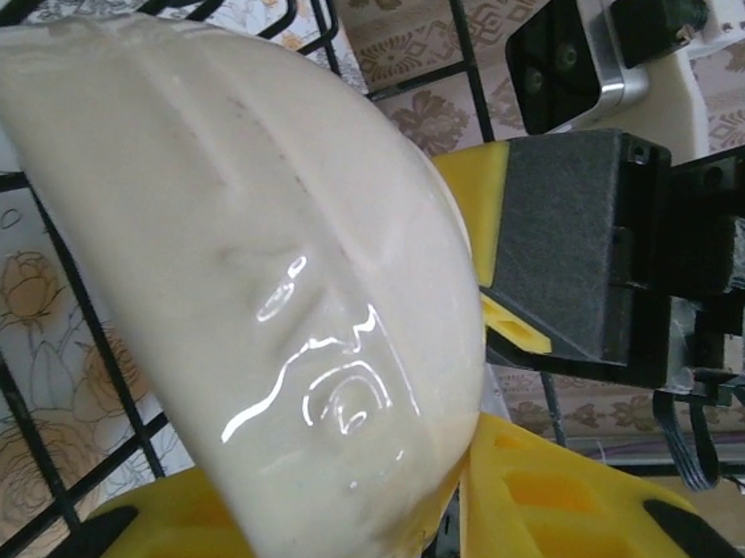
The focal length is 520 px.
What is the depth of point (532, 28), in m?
0.188
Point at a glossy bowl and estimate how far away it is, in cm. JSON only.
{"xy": [241, 244], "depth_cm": 5.6}
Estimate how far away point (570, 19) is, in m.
0.171
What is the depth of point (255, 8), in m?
0.282
